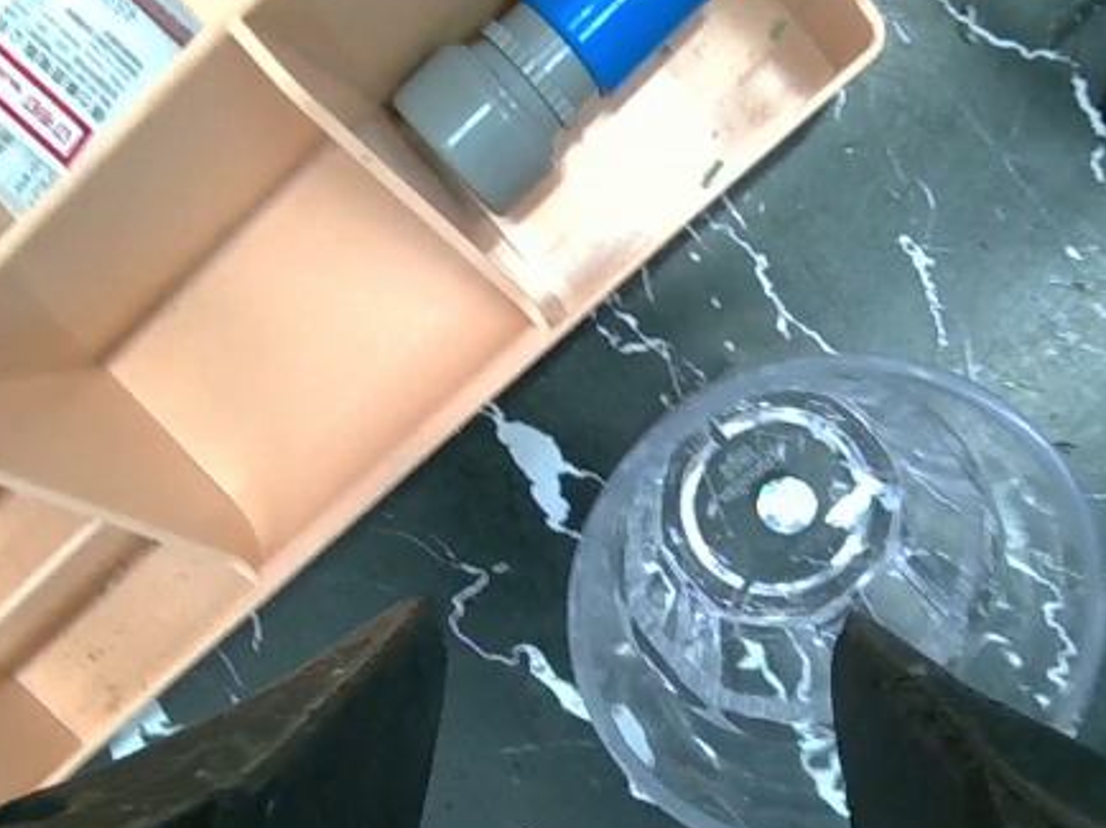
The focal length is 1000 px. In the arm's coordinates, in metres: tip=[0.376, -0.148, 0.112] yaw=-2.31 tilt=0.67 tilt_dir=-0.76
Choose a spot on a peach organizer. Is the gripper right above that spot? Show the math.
Peach organizer: pixel (179, 368)
Spot straight below the gripper: (633, 499)
Error right in the picture ~ -0.096 m
Error up in the picture ~ 0.034 m
Picture right, in the arm's axes = (cos(yaw), sin(yaw)) = (cos(-2.31), sin(-2.31)) = (-0.674, -0.739)
Picture up, in the arm's axes = (-sin(yaw), cos(yaw)) = (0.739, -0.674)
Move = error right * picture right + error up * picture up = -0.096 * (-0.674, -0.739) + 0.034 * (0.739, -0.674) = (0.090, 0.048) m
Goal = tip + move = (0.376, -0.148) + (0.090, 0.048) = (0.466, -0.100) m
Distance to move = sqrt(0.090**2 + 0.048**2) = 0.102 m
Lined up (within 0.02 m)? 0.102 >= 0.02, so no
